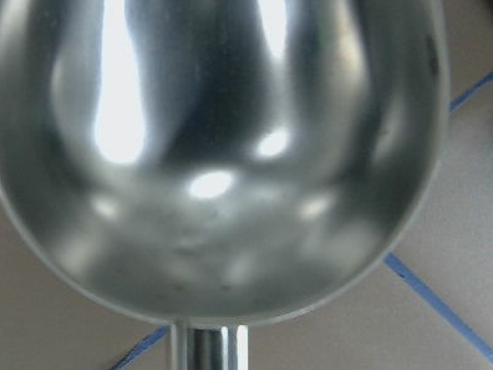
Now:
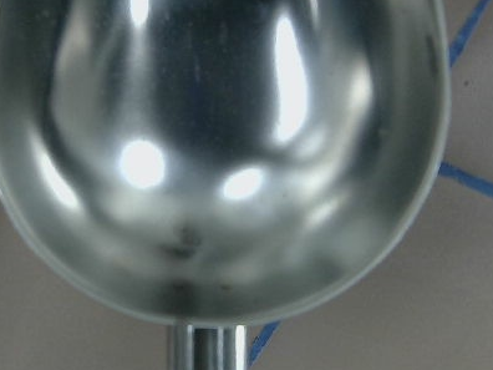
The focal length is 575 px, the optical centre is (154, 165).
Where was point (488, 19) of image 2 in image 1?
[452, 119]
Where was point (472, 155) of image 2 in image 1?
hidden
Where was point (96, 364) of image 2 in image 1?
out of view
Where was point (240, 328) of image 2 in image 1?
on the gripper
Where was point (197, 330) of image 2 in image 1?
on the gripper
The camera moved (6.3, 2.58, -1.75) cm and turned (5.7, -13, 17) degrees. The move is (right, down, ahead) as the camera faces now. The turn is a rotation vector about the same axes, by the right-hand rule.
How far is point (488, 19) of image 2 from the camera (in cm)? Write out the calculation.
Match in image 1: (452, 119)
Lens distortion: small
With the camera's turn undone = (452, 119) rotated by (-5.7, 13, -17) degrees = (613, 54)
Parallax in x = 613 - 488 = 125 px
Pixels from centre = 613 - 154 = 459 px
Depth = (focal length * move right - pixels from centre * move ahead) / parallax = (575 * 6.3 - 459 * (-1.75)) / 125 = (3622.5 - (-803.25)) / 125 = 4425.75 / 125 = 35.4 cm
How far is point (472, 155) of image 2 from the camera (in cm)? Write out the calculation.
Match in image 1: hidden, so can't triangulate
Depth by eye ~ 39.8 cm
